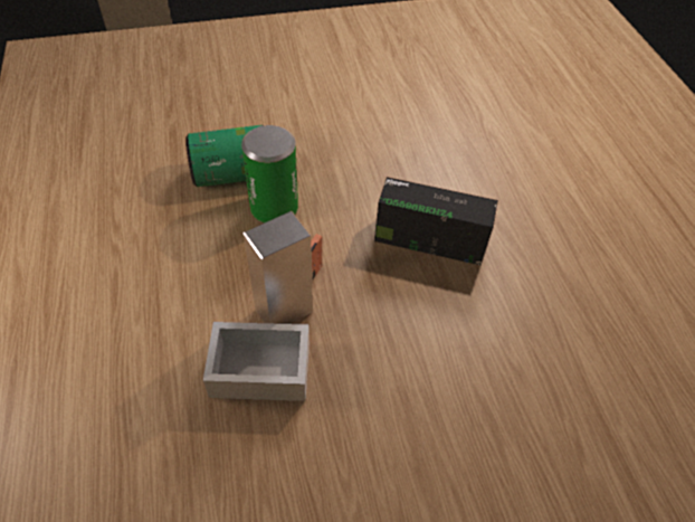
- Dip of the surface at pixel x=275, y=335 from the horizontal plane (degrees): 89
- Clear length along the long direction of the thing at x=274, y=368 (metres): 0.090
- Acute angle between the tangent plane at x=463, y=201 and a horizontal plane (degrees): 0
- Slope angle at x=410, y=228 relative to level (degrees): 90
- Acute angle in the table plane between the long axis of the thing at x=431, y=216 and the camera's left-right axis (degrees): 15
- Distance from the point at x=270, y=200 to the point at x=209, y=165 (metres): 0.104
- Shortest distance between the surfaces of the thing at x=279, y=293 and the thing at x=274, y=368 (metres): 0.011
